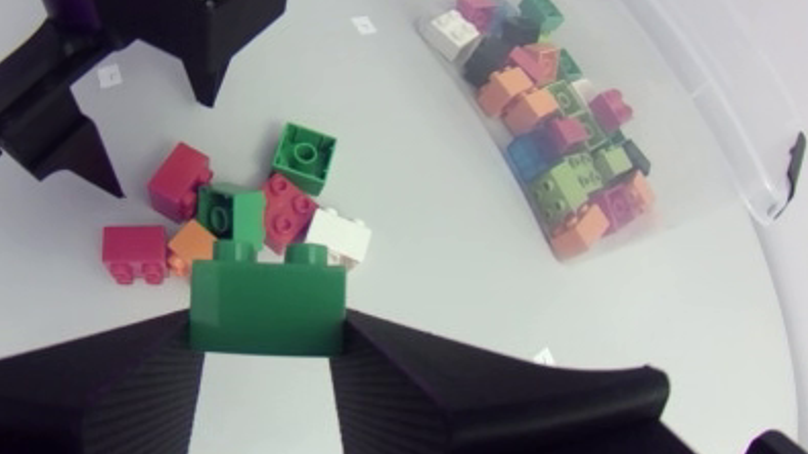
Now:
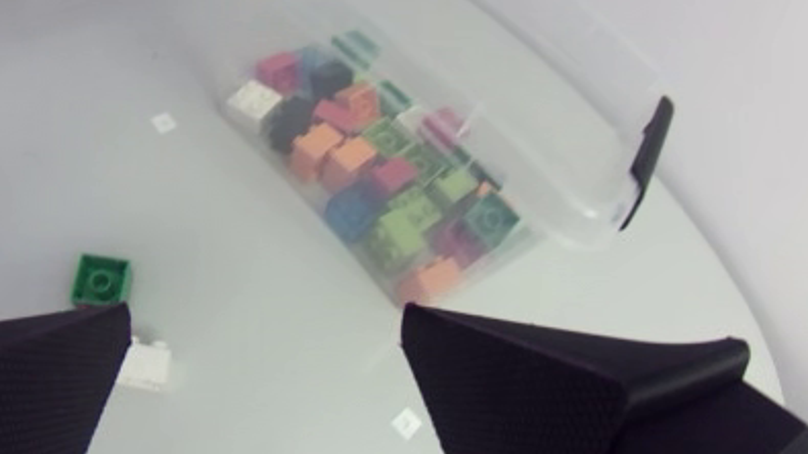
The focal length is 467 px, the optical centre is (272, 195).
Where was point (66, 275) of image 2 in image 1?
[265, 137]
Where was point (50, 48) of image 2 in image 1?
out of view
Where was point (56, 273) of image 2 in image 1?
[245, 137]
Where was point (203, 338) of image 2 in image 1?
[387, 233]
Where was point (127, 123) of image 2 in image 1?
[328, 17]
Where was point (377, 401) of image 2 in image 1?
[523, 333]
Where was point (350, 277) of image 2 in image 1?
[518, 212]
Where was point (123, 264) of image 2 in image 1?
[331, 143]
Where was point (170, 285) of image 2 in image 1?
[362, 175]
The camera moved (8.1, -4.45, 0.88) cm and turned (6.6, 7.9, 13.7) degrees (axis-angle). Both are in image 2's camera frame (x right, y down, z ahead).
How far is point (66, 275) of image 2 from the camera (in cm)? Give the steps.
Match in image 1: (265, 137)
Lens distortion: too large to triangulate
Depth ≈ 28.1 cm
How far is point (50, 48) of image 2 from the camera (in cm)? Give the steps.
Match in image 1: out of view, so can't triangulate
Depth ≈ 39.8 cm
